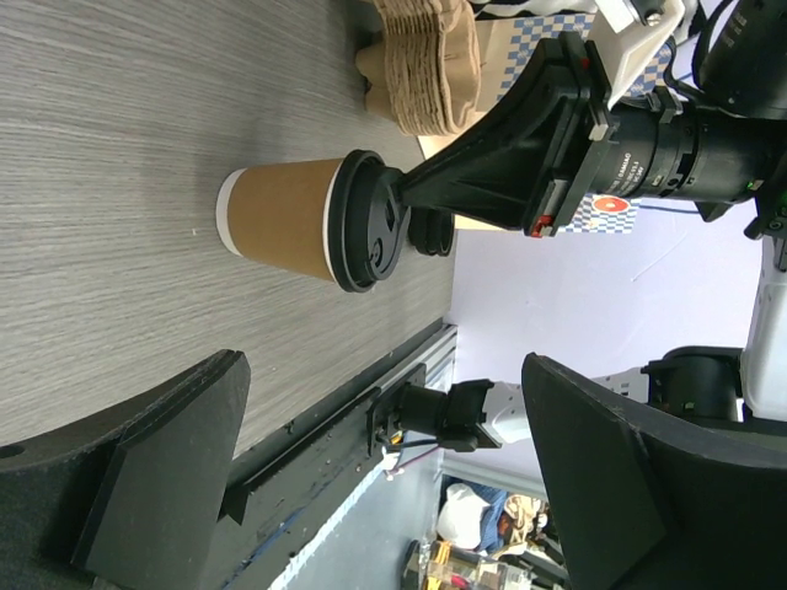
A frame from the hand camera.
From one end to the other, the cup near column 328, row 220 is roughly 4.8in.
The cup near column 328, row 220 is approximately 2.7in in width.
The z-distance from the camera to the cup near column 328, row 220 is 10.3in.
Measured point to point, the cup near column 328, row 220 and the black lid near column 367, row 215 are 0.9in apart.
